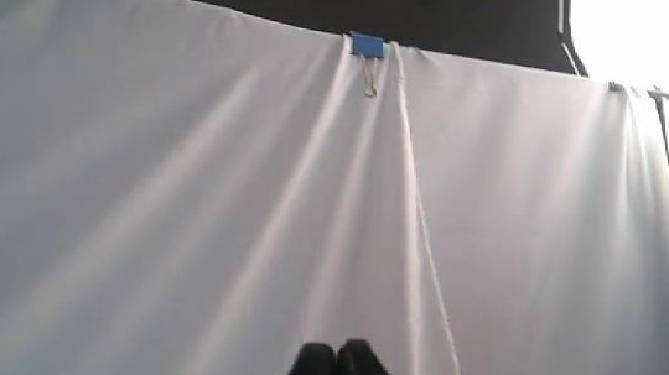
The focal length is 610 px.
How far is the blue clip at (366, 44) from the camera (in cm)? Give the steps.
Real size ≈ 4.6 cm
Edge pixels: (352, 44), (383, 46)
Apparent size = √((383 − 352)² + (46 − 44)²) = 31 px
Distance = focal length × real size / apparent size = 610 × 4.6 / 31 = 90.5 cm
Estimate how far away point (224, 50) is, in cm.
76.8
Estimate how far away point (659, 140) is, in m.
1.06
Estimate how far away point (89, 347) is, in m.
0.67
